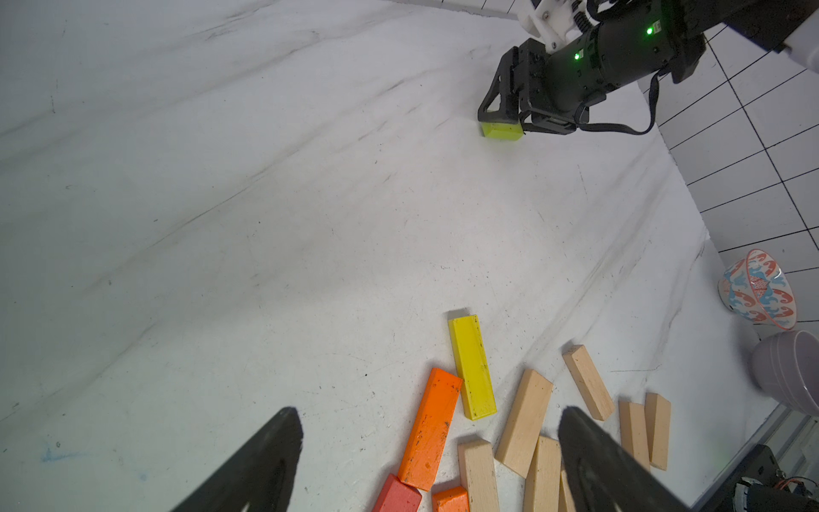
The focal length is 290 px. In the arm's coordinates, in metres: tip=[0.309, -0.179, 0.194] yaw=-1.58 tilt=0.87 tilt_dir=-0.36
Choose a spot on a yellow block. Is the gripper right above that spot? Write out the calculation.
Yellow block: pixel (465, 329)
Where the gripper would land: (347, 386)
Gap right in the image ~ 0.110 m
Gap up in the image ~ 0.047 m
Image right, in the arm's axes = (cos(yaw), sin(yaw)) = (cos(-1.58), sin(-1.58)) = (-0.009, -1.000)
Image up, in the arm's axes = (-sin(yaw), cos(yaw)) = (1.000, -0.009)
Move = gap right * image right + gap up * image up = 0.110 * (-0.009, -1.000) + 0.047 * (1.000, -0.009) = (0.046, -0.110) m
Goal = tip + move = (0.309, -0.179) + (0.046, -0.110) = (0.355, -0.289) m
Distance to move = sqrt(0.046**2 + (-0.110)**2) = 0.119 m
Lined up (within 0.02 m)? 0.119 >= 0.02, so no
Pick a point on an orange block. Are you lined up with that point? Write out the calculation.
Orange block: pixel (436, 409)
Where the gripper would land: (347, 386)
Gap right in the image ~ 0.078 m
Gap up in the image ~ -0.020 m
Image right, in the arm's axes = (cos(yaw), sin(yaw)) = (cos(-1.58), sin(-1.58)) = (-0.009, -1.000)
Image up, in the arm's axes = (-sin(yaw), cos(yaw)) = (1.000, -0.009)
Move = gap right * image right + gap up * image up = 0.078 * (-0.009, -1.000) + (-0.020) * (1.000, -0.009) = (-0.021, -0.078) m
Goal = tip + move = (0.309, -0.179) + (-0.021, -0.078) = (0.288, -0.257) m
Distance to move = sqrt((-0.021)**2 + (-0.078)**2) = 0.081 m
Lined up (within 0.02 m)? 0.081 >= 0.02, so no
